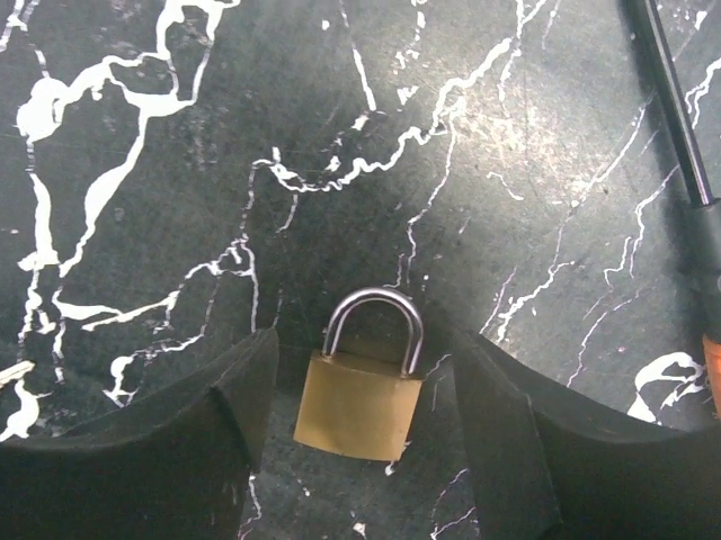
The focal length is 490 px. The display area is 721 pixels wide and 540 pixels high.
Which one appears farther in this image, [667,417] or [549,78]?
[667,417]

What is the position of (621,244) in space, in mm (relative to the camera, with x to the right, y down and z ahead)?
(82, -8, 151)

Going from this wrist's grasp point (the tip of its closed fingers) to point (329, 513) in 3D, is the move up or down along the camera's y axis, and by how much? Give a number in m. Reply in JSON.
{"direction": "down", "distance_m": 0.073}

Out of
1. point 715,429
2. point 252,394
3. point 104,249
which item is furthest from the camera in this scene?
point 104,249

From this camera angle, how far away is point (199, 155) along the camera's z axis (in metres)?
0.15

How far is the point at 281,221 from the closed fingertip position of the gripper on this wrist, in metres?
0.04

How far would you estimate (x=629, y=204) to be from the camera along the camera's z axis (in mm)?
147

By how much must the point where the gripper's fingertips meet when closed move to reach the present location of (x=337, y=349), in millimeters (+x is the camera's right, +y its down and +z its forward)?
(-3, 8, 16)

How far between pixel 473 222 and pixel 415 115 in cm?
3.7

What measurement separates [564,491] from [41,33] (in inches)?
6.83

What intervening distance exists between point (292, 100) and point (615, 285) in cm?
11.6

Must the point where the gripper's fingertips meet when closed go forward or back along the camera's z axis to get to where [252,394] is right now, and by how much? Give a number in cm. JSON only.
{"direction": "back", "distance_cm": 3.2}

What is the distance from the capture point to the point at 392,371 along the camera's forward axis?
6.21 inches

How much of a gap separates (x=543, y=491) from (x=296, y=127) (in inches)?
4.56

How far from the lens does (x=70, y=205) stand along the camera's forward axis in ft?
0.51

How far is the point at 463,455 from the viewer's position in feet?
0.57

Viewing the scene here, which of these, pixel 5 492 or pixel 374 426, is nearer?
pixel 5 492

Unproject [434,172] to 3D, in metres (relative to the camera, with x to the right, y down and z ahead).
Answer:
(0.022, -0.029, 0.148)

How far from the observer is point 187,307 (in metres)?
0.16

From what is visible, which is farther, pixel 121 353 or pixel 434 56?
pixel 121 353

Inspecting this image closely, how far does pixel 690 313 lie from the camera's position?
6.11 inches

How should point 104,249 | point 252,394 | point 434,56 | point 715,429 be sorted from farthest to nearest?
point 104,249 → point 434,56 → point 252,394 → point 715,429

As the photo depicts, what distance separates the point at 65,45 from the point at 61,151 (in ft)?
0.10

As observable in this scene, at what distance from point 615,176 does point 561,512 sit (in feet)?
0.37

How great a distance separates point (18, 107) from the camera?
5.84 inches

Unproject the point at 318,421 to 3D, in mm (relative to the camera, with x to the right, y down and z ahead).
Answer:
(-14, 49, 158)

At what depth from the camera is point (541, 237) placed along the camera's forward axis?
0.15 m
